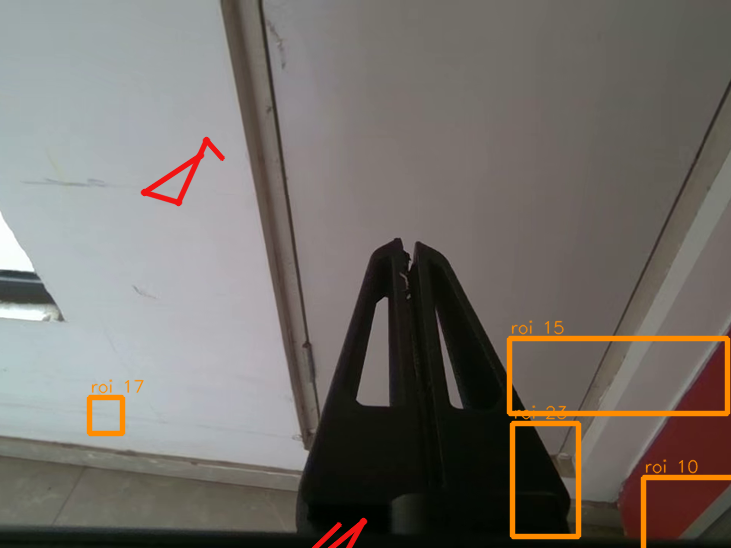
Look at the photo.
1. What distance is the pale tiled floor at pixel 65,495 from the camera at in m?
roughly 1.17 m
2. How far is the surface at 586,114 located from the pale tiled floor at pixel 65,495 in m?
roughly 1.34 m
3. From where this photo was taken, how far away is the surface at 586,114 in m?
roughly 0.57 m
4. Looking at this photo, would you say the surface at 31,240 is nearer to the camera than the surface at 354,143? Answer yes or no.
no
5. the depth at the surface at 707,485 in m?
roughly 0.71 m
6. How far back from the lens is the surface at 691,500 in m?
roughly 0.75 m
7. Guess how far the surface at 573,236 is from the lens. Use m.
roughly 0.68 m
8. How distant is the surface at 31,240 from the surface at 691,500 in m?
roughly 1.09 m
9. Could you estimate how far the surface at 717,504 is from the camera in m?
roughly 0.68 m
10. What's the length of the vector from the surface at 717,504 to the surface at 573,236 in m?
roughly 0.43 m
